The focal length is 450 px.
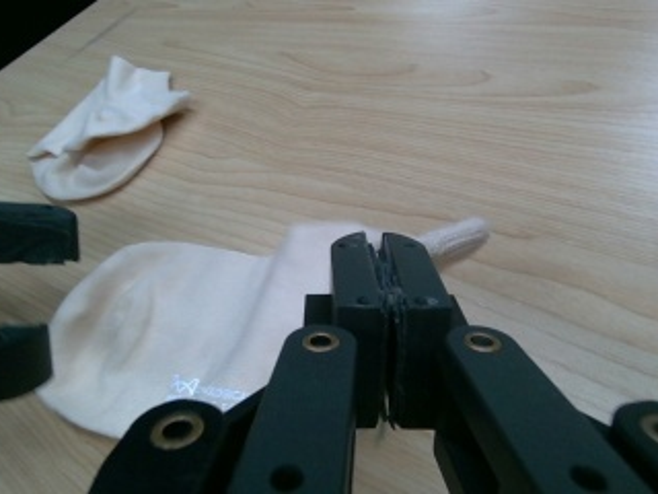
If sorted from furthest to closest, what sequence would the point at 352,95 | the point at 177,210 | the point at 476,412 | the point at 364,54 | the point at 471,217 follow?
the point at 364,54
the point at 352,95
the point at 177,210
the point at 471,217
the point at 476,412

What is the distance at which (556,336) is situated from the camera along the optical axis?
142 millimetres

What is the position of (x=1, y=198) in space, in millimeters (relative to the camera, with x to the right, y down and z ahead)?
(-201, -30, 276)

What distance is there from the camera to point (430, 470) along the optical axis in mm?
128

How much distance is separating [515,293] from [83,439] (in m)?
0.163

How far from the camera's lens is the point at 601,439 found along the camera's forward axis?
1.98 inches

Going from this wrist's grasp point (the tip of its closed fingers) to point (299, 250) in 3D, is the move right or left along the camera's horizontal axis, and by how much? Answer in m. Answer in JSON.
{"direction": "left", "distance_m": 0.023}

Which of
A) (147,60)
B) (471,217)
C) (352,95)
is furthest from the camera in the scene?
(147,60)

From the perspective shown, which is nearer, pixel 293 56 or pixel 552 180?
pixel 552 180

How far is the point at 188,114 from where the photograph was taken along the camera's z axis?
0.279m

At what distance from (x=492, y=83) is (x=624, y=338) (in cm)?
14.2

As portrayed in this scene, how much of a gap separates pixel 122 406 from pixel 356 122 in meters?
0.167

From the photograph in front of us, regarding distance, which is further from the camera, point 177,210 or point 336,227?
point 177,210

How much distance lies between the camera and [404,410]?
77 millimetres

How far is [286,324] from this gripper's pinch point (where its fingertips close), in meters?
0.053

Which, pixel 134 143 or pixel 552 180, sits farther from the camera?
pixel 134 143

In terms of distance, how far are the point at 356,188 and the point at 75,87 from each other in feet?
0.881

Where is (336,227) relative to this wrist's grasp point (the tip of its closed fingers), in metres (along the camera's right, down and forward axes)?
(-0.008, -0.015, 0.076)

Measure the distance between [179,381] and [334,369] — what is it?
0.118 metres

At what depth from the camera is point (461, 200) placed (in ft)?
0.604

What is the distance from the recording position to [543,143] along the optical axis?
0.191 metres

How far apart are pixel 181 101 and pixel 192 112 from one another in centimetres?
1.0

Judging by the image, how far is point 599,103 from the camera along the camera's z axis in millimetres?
197

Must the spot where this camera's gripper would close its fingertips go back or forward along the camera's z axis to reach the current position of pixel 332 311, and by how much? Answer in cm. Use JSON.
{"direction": "back", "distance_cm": 2.8}

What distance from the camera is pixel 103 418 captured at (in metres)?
0.162

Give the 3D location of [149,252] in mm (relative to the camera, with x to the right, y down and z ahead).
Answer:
(-82, 2, 204)

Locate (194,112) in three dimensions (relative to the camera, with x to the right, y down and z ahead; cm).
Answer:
(-8.3, -8.4, 27.8)
